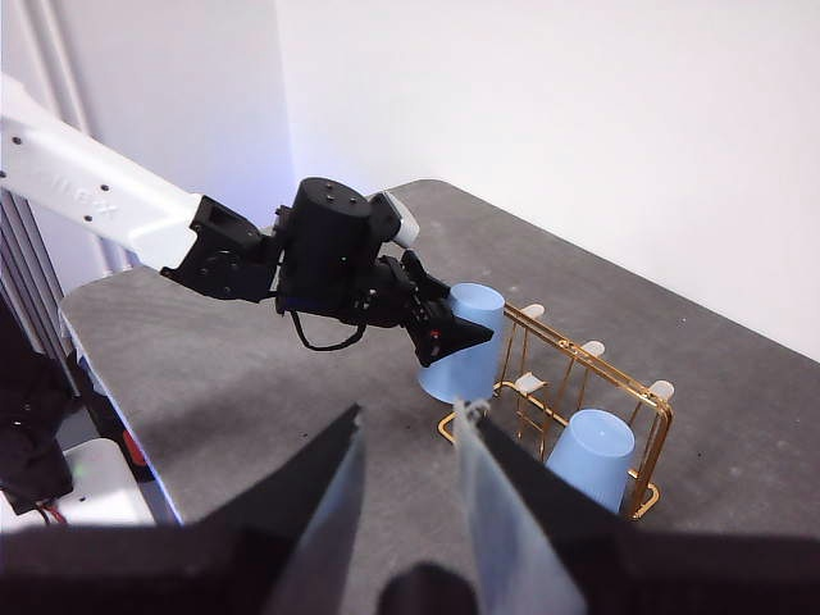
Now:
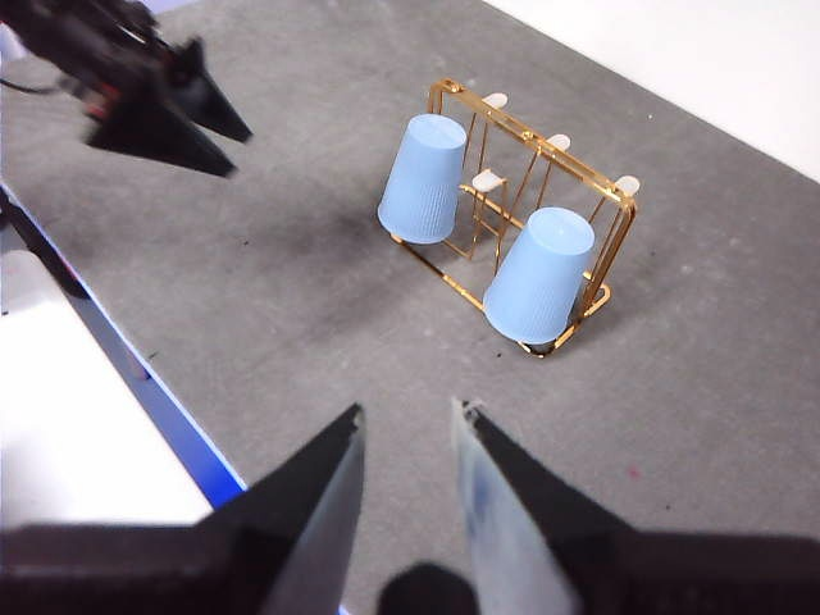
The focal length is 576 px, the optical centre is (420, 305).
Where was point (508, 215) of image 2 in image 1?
[550, 411]
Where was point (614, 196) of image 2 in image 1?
[649, 401]
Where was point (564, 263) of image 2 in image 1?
[606, 464]
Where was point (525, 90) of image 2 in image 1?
[563, 295]
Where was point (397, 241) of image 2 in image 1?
[444, 435]
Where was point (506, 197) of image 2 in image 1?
[548, 396]
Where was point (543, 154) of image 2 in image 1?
[579, 360]
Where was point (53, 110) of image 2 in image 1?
[150, 314]
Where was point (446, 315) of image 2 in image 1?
hidden
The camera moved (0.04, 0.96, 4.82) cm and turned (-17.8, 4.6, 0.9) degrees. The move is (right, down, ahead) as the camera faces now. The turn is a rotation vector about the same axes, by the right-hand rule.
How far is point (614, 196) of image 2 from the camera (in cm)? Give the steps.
Match in image 1: (649, 401)
Lens distortion: small
Without the rotation = (649, 401) rotated by (17.8, -4.6, -0.9) degrees = (596, 217)
Shift in y = 217 - 196 = 21 px
Pixels from centre = 217 - 305 = -88 px
Depth = (focal length · move down - pixels from centre · move ahead) / shift = (576 · 0.96 - (-88) · 4.82) / 21 = (552.96 - (-424.16)) / 21 = 977.12 / 21 = 46.5 cm
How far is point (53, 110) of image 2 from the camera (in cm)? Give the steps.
Match in image 1: (150, 314)
Lens distortion: small
Without the rotation = (150, 314) rotated by (17.8, -4.6, -0.9) degrees = (76, 131)
Shift in x = 76 - 53 = 23 px
Pixels from centre = 76 - 420 = -344 px
Depth = (focal length · move right - pixels from centre · move ahead) / shift = (576 · 0.04 - (-344) · 4.82) / 23 = (23.04 - (-1658.08)) / 23 = 1681.12 / 23 = 73.1 cm
